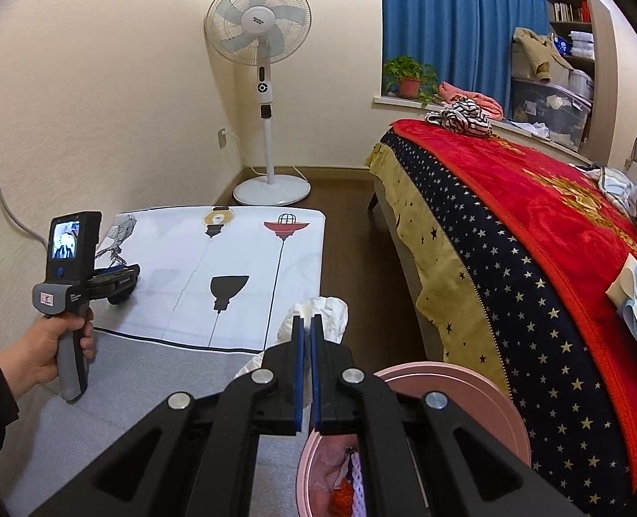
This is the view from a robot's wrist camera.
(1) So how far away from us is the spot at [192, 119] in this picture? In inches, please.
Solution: 32.1 inches.
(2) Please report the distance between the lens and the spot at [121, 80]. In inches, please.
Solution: 15.9 inches.
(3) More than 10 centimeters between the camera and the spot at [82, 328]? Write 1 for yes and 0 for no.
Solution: 1
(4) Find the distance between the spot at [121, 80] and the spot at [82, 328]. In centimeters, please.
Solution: 58.4 centimeters.
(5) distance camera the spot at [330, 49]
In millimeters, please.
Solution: 1056 millimeters.
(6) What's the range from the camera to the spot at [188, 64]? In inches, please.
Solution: 27.4 inches.
